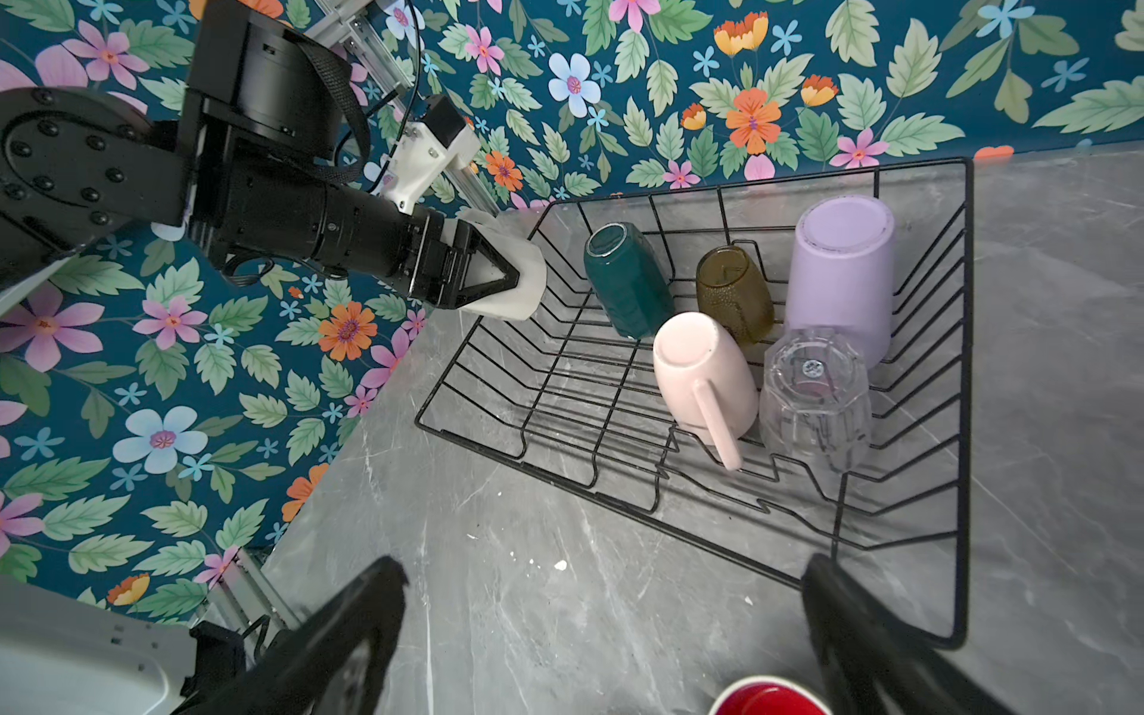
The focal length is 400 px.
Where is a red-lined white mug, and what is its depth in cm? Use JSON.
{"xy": [772, 691], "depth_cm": 23.7}
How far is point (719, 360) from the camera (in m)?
0.306
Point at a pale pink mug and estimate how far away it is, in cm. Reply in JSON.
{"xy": [705, 378], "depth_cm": 30.5}
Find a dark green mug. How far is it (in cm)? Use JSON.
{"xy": [621, 266], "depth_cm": 41.1}
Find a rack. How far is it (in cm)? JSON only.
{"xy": [546, 398], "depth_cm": 52.8}
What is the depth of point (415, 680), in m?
0.400
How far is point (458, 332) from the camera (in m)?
0.705
